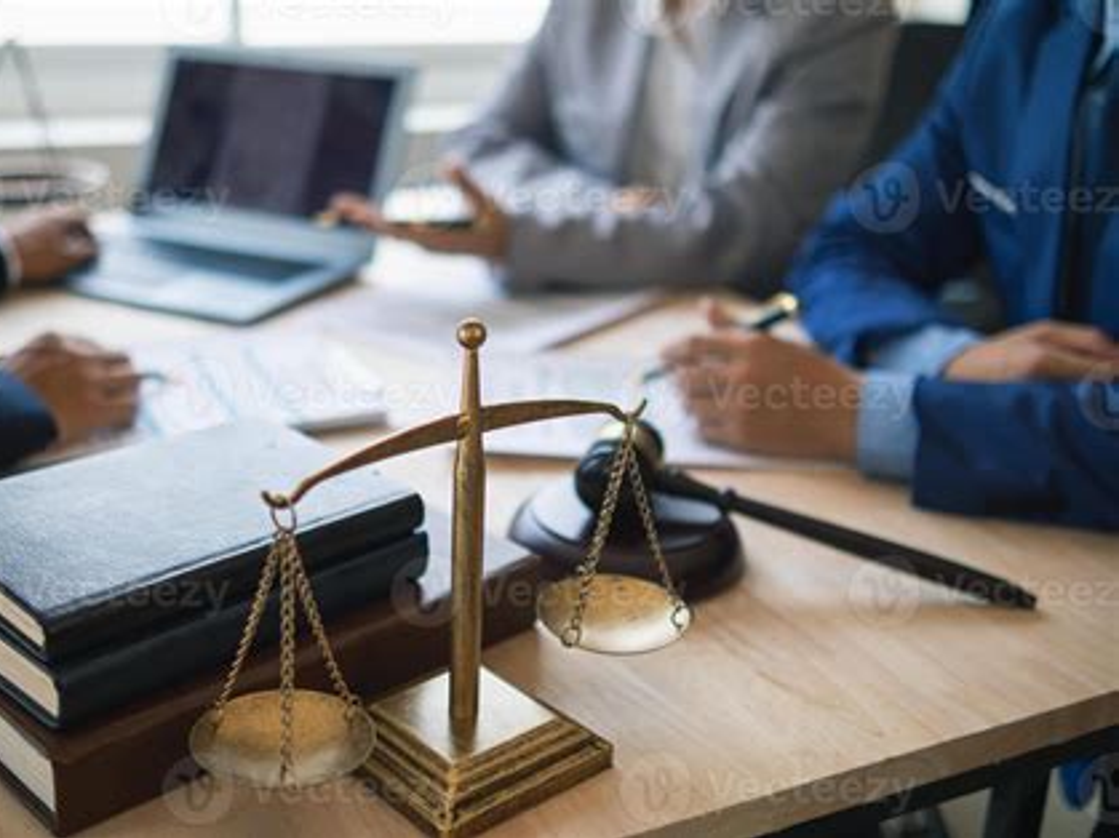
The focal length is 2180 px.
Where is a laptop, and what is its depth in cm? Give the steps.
Location: (252, 185)
Opposite edges: (124, 302), (383, 65)
Span in pixels = sqrt((383 - 124)^2 + (302 - 65)^2) = 351 px
Real span: about 37.4 cm
Depth = focal length * real span / span in pixels = 2180 * 37.4 / 351 = 232.3 cm
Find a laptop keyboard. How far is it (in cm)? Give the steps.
Location: (185, 262)
Opposite edges: (100, 257), (313, 268)
Span in pixels = sqrt((313 - 100)^2 + (268 - 257)^2) = 213 px
Real span: about 22.7 cm
Depth = focal length * real span / span in pixels = 2180 * 22.7 / 213 = 232.3 cm
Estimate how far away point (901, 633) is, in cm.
156.6
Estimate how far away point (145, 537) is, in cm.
140.5
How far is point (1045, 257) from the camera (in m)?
2.012
